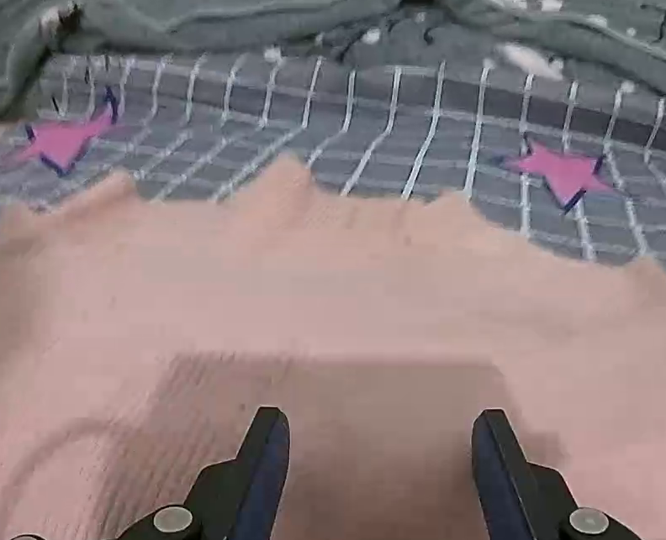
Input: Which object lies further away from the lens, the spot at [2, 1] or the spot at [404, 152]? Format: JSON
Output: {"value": "spot at [2, 1]"}
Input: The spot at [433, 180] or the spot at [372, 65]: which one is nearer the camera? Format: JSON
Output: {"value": "spot at [433, 180]"}
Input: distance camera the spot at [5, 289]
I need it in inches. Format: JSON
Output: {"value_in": 8.8}
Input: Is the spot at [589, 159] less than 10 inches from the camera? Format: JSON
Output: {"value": false}
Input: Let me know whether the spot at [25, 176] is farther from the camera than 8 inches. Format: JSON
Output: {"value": true}
